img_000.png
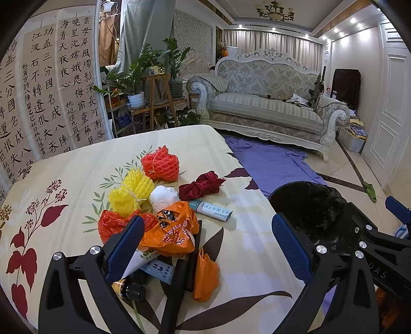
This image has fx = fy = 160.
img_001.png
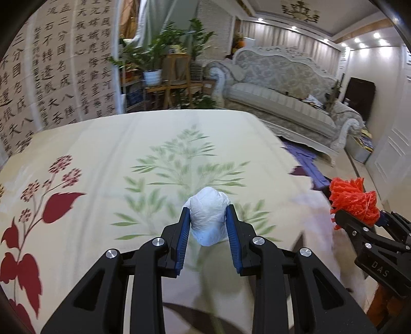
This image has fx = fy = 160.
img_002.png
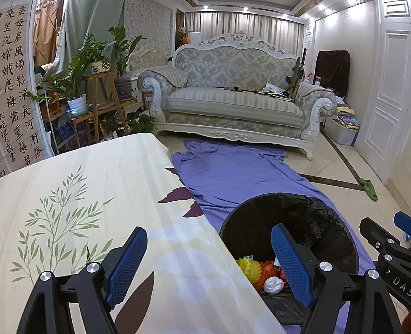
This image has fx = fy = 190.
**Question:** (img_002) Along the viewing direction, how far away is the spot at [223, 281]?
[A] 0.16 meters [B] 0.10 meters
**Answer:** [A] 0.16 meters

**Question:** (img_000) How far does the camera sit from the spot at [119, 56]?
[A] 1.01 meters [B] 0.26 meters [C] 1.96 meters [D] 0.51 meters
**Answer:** [A] 1.01 meters

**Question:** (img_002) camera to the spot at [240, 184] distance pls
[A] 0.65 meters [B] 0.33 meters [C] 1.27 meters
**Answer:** [C] 1.27 meters

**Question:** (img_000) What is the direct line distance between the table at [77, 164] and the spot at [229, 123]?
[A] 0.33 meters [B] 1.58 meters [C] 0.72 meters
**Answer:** [B] 1.58 meters

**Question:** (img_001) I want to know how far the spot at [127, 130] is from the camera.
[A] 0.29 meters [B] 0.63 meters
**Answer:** [A] 0.29 meters

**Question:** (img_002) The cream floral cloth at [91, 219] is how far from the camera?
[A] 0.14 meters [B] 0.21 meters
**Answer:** [B] 0.21 meters

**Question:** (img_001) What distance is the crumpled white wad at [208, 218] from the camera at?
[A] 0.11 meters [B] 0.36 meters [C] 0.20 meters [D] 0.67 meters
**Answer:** [A] 0.11 meters

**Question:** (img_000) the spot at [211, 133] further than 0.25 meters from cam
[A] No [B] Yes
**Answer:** [B] Yes

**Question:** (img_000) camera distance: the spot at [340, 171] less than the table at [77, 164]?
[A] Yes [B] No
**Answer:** [B] No

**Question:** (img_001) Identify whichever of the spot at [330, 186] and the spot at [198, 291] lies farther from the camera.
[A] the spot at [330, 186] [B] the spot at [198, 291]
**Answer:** [A] the spot at [330, 186]

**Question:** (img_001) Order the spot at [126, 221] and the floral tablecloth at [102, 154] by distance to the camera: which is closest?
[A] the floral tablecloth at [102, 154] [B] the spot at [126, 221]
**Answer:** [B] the spot at [126, 221]

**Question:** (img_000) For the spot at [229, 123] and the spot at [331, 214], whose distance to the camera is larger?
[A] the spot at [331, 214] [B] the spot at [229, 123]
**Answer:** [B] the spot at [229, 123]

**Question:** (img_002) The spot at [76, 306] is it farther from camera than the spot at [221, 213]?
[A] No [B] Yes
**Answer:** [A] No

